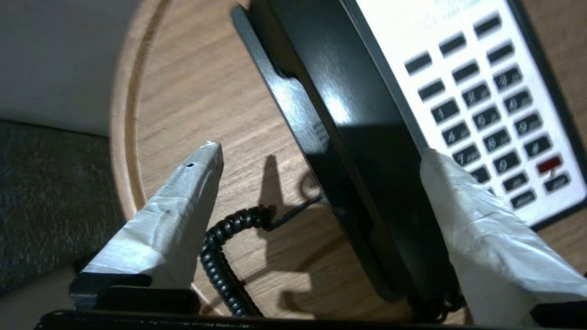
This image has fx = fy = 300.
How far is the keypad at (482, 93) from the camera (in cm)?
16.3
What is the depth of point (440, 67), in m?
0.17
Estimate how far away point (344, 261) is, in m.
0.23
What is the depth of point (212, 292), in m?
0.23
